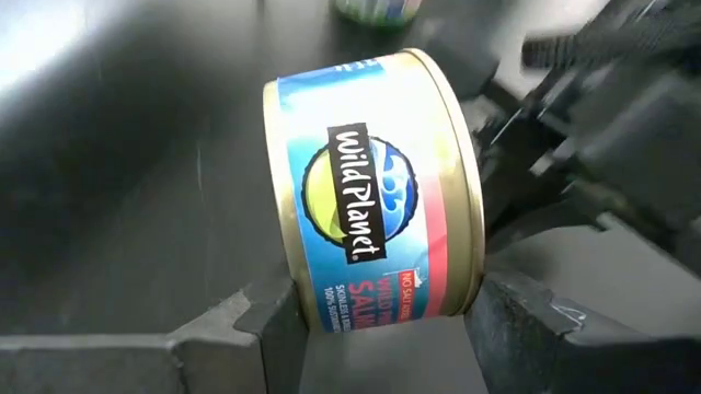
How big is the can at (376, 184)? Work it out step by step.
True size ≈ 7.1 cm
Opposite edges: (355, 63), (401, 322)
Apparent size = √((401 - 355)² + (322 - 63)²) = 263 px
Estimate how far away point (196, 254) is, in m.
0.220
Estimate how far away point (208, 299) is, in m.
0.211
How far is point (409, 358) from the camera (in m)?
0.216
